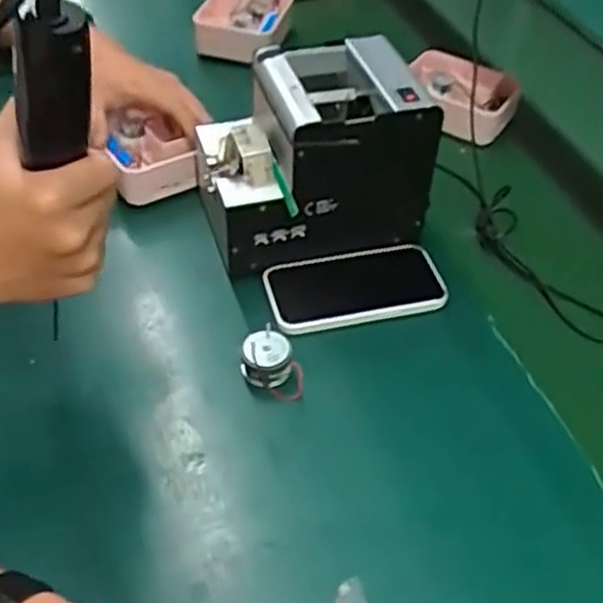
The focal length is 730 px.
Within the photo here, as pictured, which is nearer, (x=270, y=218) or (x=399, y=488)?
(x=399, y=488)

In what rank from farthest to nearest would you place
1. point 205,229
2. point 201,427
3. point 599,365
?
point 205,229, point 599,365, point 201,427

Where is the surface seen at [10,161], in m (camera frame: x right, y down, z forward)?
(-0.168, -0.080, 0.431)

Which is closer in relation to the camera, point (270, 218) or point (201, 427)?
point (201, 427)

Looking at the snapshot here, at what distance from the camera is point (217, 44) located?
0.929 m

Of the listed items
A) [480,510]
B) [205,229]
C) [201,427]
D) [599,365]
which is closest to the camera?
[480,510]

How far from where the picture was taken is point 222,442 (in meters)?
0.534

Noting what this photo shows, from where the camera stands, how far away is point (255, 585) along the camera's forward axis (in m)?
0.459

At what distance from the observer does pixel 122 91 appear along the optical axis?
738 mm

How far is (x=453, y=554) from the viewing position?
461 millimetres

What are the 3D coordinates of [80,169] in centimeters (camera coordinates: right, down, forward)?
(-12.5, -7.4, 42.1)

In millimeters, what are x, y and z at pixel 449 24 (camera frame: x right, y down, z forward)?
(261, -486, 1325)

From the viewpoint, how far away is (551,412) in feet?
1.778

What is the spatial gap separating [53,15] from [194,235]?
33.8 cm

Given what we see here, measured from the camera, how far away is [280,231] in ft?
2.046

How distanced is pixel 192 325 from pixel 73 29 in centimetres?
28.2

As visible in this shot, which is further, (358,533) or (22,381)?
(22,381)

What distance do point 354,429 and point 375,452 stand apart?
0.084 ft

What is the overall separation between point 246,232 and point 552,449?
0.966 ft

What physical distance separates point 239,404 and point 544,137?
18.79 inches

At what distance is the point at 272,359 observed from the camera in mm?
557

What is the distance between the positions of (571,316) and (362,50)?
0.298 m

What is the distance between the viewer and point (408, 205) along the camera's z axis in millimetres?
646
